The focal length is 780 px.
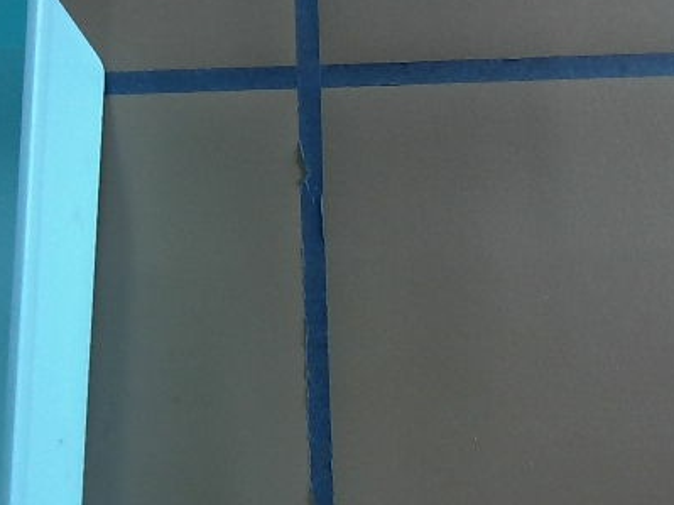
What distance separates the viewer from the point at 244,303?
1.147 ft

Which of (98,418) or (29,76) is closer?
(29,76)

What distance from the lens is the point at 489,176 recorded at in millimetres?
351

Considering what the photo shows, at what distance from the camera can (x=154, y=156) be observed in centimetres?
34.8

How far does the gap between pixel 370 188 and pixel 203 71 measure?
0.300ft

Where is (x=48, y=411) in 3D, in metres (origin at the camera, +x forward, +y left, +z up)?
(0.284, 0.105, -0.058)

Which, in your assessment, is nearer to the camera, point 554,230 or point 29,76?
point 29,76

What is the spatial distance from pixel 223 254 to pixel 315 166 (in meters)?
0.057

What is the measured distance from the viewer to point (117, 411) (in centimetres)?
34.9

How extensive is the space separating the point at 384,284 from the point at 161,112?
12.6cm

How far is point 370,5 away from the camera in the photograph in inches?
13.78

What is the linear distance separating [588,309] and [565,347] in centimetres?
2.0

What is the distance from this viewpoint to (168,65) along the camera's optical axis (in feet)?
1.142

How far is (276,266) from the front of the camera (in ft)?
1.148

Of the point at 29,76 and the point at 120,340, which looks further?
the point at 120,340

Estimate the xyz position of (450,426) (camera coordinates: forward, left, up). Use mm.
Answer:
(351, -51, -78)

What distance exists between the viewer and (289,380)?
0.350 metres

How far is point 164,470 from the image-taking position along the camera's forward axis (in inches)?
13.74

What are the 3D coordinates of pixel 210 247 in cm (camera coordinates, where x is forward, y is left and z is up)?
(34.9, 5.7, 0.2)

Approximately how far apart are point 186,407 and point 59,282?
0.293 feet

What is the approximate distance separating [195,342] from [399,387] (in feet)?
0.308
